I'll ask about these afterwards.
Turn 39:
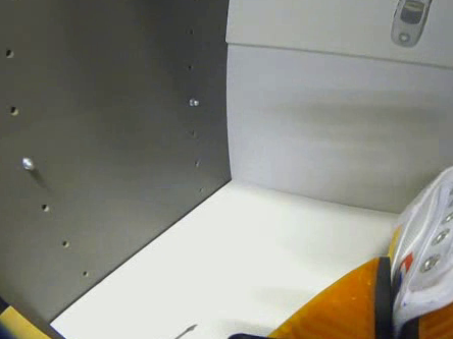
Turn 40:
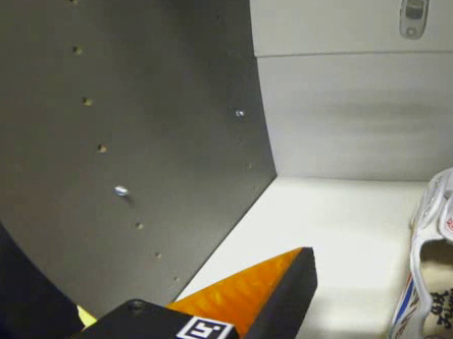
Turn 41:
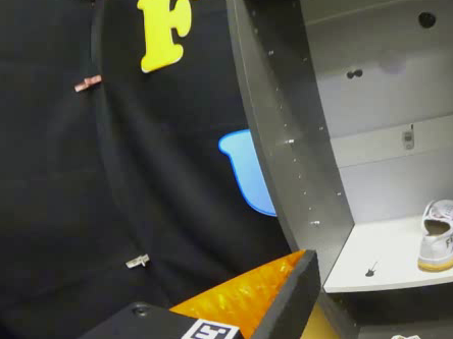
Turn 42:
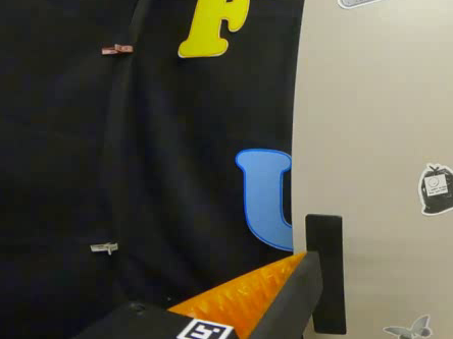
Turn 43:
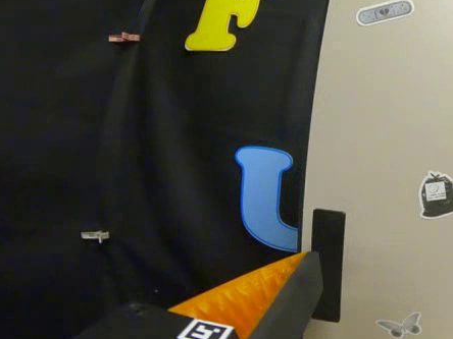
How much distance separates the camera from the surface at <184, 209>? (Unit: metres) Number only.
0.932
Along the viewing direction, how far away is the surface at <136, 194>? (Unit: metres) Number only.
1.004
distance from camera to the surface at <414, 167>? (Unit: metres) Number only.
0.244
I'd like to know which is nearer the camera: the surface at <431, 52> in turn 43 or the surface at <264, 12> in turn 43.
surface at <431, 52> in turn 43
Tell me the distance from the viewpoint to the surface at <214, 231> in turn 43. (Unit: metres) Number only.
0.891
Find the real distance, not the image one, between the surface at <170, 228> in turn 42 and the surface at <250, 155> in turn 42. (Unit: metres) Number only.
0.360
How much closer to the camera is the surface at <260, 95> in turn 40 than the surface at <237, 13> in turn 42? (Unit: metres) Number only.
0.481
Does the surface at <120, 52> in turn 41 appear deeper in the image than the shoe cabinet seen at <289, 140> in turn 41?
Yes
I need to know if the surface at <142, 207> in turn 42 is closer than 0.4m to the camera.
No
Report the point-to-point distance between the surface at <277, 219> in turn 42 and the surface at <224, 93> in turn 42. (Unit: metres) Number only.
0.387
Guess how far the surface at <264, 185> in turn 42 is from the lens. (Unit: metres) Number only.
0.812
